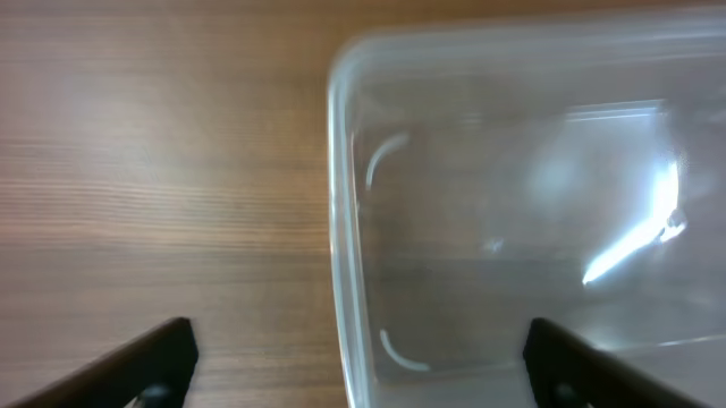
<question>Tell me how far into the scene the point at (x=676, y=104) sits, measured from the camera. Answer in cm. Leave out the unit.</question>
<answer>24.2</answer>
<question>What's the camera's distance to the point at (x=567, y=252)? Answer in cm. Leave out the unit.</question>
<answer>23.6</answer>
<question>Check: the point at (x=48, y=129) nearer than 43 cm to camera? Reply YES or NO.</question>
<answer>YES</answer>
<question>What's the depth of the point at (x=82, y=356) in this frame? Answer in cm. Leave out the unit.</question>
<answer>21.3</answer>
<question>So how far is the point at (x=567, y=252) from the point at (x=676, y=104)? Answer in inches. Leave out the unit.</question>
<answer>4.9</answer>
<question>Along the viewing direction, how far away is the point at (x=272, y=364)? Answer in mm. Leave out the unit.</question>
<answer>222</answer>
